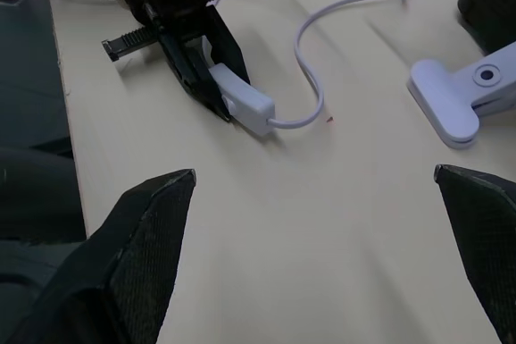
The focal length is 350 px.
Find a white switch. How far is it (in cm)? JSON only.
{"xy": [245, 103], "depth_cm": 21.8}
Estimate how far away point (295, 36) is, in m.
0.30
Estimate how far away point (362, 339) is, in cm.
17.9
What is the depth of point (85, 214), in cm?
19.8
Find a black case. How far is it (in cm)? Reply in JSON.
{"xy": [511, 12], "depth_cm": 27.9}
